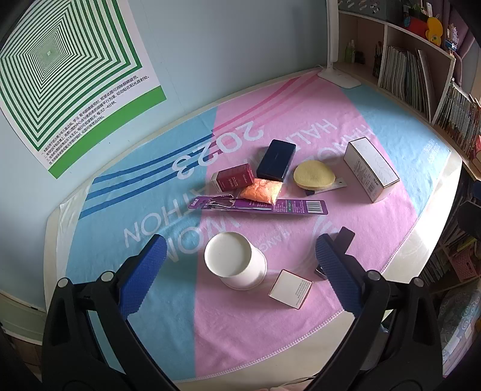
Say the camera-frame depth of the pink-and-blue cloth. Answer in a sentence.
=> The pink-and-blue cloth sits about 417 mm away.
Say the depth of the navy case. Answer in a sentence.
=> The navy case sits about 332 mm away.
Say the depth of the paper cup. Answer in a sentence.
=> The paper cup sits about 182 mm away.
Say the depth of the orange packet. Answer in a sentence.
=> The orange packet sits about 297 mm away.
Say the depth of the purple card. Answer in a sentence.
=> The purple card sits about 296 mm away.
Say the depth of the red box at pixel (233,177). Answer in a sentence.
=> The red box at pixel (233,177) sits about 306 mm away.
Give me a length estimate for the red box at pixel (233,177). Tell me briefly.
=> close to 76 mm
